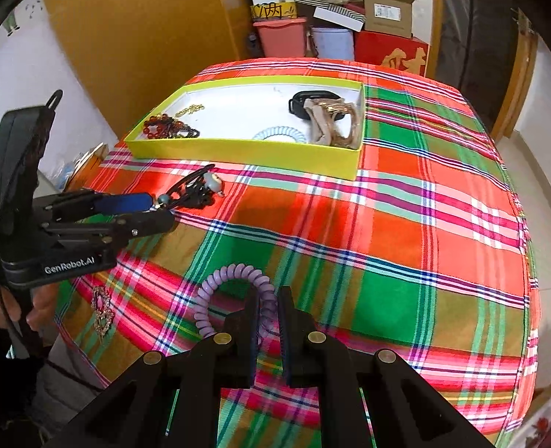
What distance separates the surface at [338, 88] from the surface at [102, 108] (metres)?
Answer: 1.208
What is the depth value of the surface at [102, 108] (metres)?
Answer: 0.812
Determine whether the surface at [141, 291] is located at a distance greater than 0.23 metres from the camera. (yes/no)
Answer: no
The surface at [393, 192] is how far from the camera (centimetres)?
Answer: 17.3
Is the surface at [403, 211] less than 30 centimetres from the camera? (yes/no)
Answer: yes
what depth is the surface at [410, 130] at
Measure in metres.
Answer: 0.218
